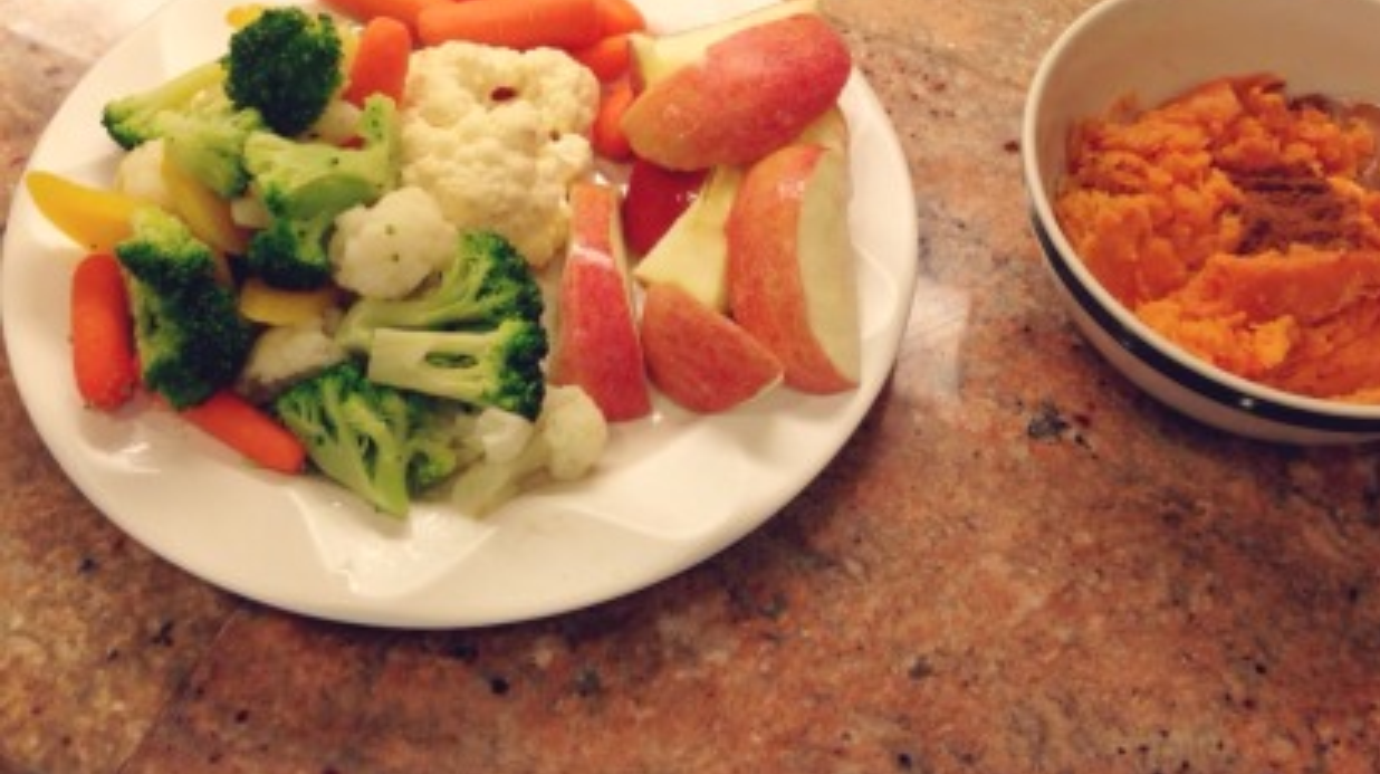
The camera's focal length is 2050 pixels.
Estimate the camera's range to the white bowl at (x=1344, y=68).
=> 0.610 m from the camera.
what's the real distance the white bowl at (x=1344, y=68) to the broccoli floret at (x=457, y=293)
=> I get 0.270 m.
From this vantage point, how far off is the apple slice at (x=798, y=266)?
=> Roughly 0.538 m.
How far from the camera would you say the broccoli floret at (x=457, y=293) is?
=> 0.532 m from the camera.
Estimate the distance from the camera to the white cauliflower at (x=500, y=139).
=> Roughly 0.548 m.
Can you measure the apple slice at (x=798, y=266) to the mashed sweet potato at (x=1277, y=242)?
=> That's roughly 0.136 m.
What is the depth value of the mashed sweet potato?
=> The camera is 0.569 m from the mashed sweet potato.
